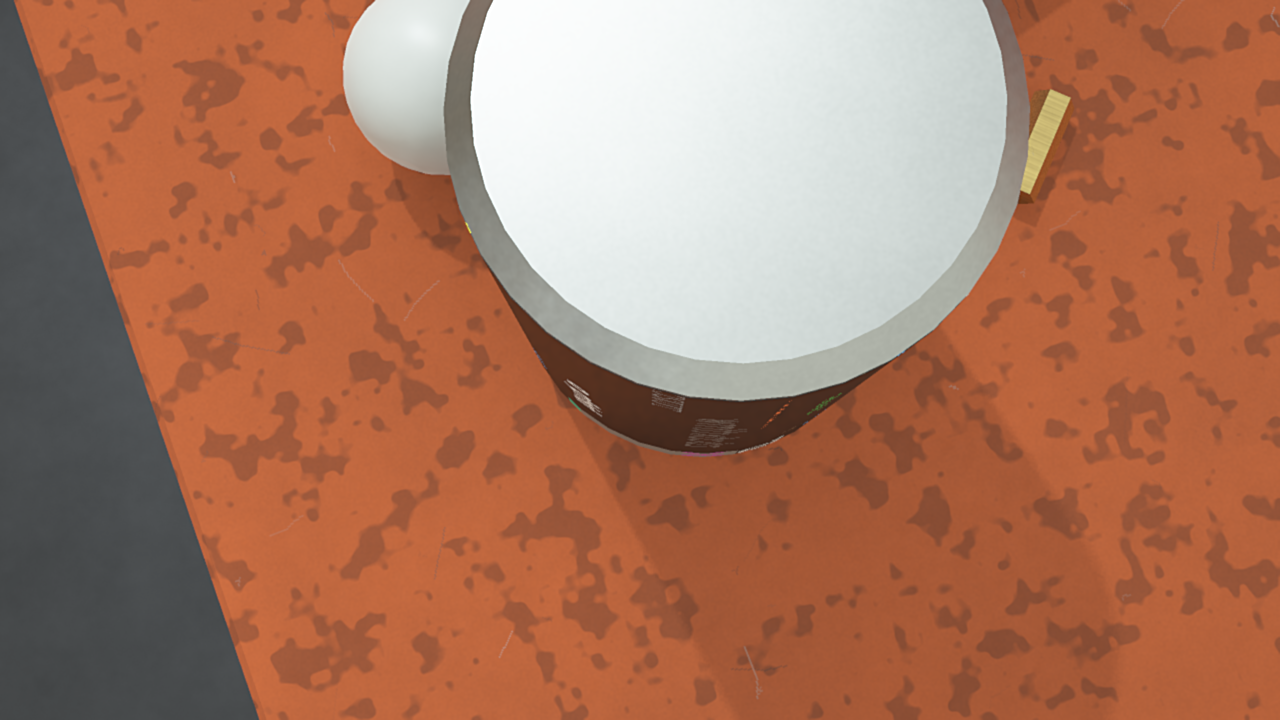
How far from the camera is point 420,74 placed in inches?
9.20

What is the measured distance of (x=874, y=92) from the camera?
15.7 centimetres

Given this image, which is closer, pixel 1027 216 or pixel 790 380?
pixel 790 380

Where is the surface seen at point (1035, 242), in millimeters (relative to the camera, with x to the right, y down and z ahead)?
(83, -25, 267)

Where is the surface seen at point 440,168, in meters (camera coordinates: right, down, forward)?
(-0.039, -0.037, 0.248)

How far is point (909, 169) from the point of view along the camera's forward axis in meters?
0.155

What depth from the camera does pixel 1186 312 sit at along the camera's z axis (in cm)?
26.5

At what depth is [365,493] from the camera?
26.0 centimetres

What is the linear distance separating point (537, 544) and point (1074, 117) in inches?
5.68

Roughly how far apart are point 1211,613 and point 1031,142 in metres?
0.102

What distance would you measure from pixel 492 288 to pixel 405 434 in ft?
0.115

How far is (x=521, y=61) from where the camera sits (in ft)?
0.517

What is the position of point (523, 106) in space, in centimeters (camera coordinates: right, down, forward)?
(-1.4, -3.1, 15.7)

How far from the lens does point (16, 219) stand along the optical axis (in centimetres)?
114.4

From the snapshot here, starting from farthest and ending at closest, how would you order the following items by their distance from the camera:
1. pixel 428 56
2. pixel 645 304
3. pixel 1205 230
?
pixel 1205 230
pixel 428 56
pixel 645 304

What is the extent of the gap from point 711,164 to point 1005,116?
37 mm

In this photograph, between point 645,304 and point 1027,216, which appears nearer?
point 645,304

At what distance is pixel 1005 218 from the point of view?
15.8 cm

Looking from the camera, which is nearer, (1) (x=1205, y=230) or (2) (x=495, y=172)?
(2) (x=495, y=172)

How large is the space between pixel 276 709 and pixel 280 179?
0.109 metres

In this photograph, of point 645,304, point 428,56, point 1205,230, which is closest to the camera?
point 645,304

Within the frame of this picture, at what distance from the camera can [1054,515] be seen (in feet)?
0.848
